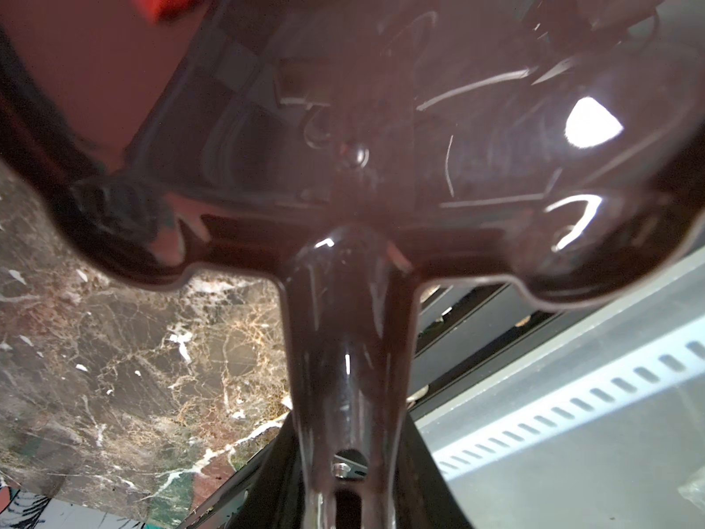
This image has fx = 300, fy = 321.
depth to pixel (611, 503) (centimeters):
23.3
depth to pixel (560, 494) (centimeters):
23.2
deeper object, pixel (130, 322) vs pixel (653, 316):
pixel (130, 322)
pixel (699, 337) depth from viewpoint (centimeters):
12.9
